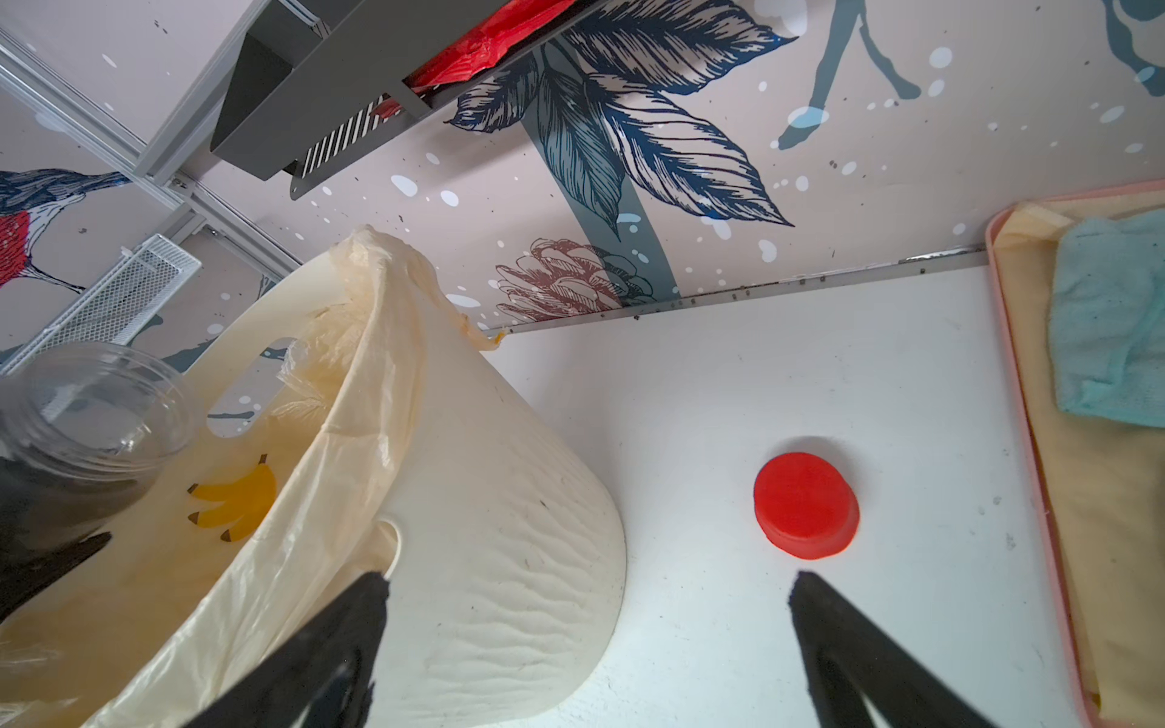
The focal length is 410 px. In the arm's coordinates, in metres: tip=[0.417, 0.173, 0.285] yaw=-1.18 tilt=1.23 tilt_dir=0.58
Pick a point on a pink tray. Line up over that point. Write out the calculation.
Pink tray: pixel (1033, 468)
Spot straight below the gripper: (770, 696)
Offset right in the image ≈ 0.193 m
Offset up in the image ≈ 0.104 m
Image right, in the arm's axes = (cos(yaw), sin(yaw)) = (cos(-1.18), sin(-1.18)) = (0.381, -0.925)
Image up, in the arm's axes = (-sin(yaw), cos(yaw)) = (0.925, 0.381)
Move = offset right × image right + offset up × image up = 0.193 × (0.381, -0.925) + 0.104 × (0.925, 0.381) = (0.170, -0.139) m
Target = tip + move = (0.417, 0.173) + (0.170, -0.139) = (0.587, 0.034) m
Length of the move = √(0.170² + (-0.139)²) = 0.220 m
Lined up before moving (within 0.02 m)? 0.220 ≥ 0.02, so no
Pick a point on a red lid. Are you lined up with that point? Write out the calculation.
Red lid: pixel (807, 502)
Spot straight below the gripper: (770, 696)
Offset right in the image ≈ 0.059 m
Offset up in the image ≈ 0.103 m
Image right, in the arm's axes = (cos(yaw), sin(yaw)) = (cos(-1.18), sin(-1.18)) = (0.381, -0.925)
Image up, in the arm's axes = (-sin(yaw), cos(yaw)) = (0.925, 0.381)
Move = offset right × image right + offset up × image up = 0.059 × (0.381, -0.925) + 0.103 × (0.925, 0.381) = (0.118, -0.015) m
Target = tip + move = (0.417, 0.173) + (0.118, -0.015) = (0.535, 0.158) m
Length of the move = √(0.118² + (-0.015)²) = 0.119 m
Lined up (within 0.02 m)? 0.119 ≥ 0.02, so no
